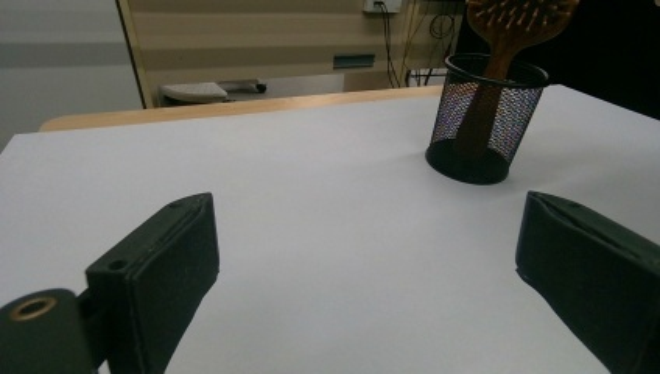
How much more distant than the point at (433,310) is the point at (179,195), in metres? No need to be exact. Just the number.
0.07
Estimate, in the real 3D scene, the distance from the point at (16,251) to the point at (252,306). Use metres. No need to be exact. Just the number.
0.16
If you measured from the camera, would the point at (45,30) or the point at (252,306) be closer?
point at (252,306)
